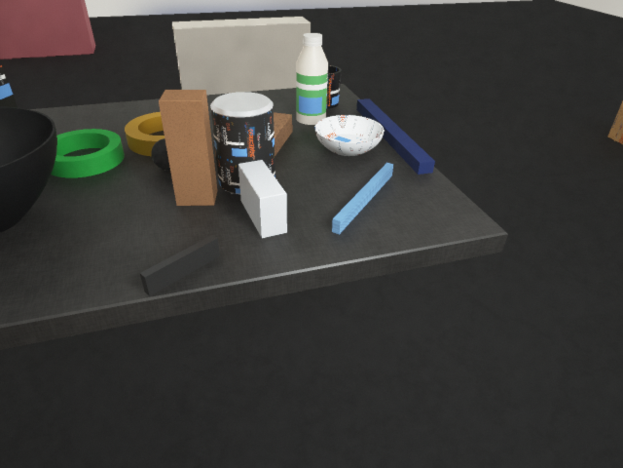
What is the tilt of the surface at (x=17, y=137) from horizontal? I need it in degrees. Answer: 65°
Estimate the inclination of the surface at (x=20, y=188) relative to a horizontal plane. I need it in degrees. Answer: 65°
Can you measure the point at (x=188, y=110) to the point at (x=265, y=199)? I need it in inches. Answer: 5.0 in
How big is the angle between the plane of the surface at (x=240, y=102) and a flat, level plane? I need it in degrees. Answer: 0°
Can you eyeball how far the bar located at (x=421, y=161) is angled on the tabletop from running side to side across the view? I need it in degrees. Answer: 75°
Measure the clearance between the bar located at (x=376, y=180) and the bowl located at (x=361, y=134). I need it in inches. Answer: 1.7 in
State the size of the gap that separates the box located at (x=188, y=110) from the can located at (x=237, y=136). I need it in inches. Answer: 0.2 in
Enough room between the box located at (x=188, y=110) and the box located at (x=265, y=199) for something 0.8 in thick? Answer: yes
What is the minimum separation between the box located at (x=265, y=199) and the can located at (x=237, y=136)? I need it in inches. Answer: 0.2 in
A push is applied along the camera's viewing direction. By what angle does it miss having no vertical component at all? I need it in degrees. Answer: 36°
